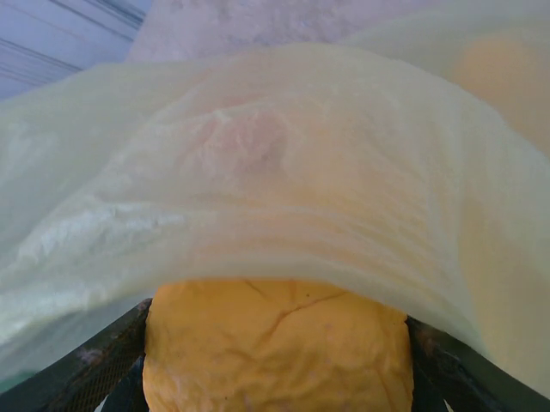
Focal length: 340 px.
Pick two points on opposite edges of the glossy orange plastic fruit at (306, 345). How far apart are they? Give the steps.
True size ≈ 6.4 cm
Opposite edges: (145, 345), (409, 345)
Size in pixels = 409 - 145 = 264 px
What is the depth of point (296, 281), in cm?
8.6
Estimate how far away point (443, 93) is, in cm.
18.7
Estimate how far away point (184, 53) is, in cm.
37.2
